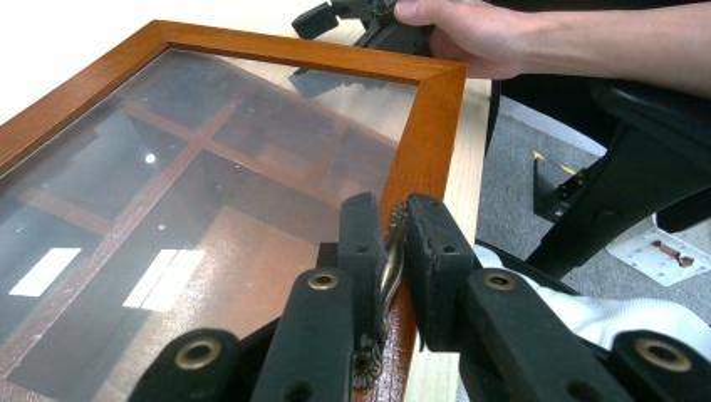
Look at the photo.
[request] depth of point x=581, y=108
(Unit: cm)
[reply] ~133.7 cm.
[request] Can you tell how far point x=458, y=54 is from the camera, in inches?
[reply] ~12.7 in.
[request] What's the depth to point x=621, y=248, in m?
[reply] ~1.290 m.
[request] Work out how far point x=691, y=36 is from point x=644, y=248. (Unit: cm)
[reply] ~124.9 cm.
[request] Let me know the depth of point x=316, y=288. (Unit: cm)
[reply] ~7.1 cm.
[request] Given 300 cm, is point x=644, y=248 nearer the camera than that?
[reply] Yes.
